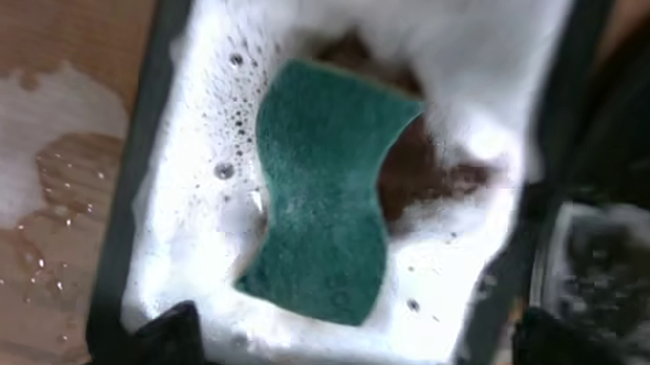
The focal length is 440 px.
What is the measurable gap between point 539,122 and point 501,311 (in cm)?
10.1

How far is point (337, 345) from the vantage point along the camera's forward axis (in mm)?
233

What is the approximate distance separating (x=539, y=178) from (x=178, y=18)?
0.638ft

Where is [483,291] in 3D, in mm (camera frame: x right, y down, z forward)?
(85, 58, 229)

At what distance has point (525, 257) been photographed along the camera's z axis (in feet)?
0.748

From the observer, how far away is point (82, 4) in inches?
8.45

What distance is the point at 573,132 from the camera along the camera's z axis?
21.8 cm

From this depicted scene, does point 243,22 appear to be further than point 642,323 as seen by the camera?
No

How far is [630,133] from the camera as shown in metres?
0.223

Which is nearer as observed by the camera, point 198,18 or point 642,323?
point 198,18

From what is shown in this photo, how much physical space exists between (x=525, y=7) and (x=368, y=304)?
0.543 feet

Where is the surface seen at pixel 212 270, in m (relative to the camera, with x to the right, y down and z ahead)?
(-0.056, 0.044, 0.227)

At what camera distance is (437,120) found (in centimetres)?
21.6

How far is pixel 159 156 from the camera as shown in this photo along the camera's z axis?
0.716 feet

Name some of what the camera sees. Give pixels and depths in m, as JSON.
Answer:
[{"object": "green sponge", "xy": [322, 193], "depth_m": 0.206}, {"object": "table", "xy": [3, 315], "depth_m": 0.240}]

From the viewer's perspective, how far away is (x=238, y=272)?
226 mm

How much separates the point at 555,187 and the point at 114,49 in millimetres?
233
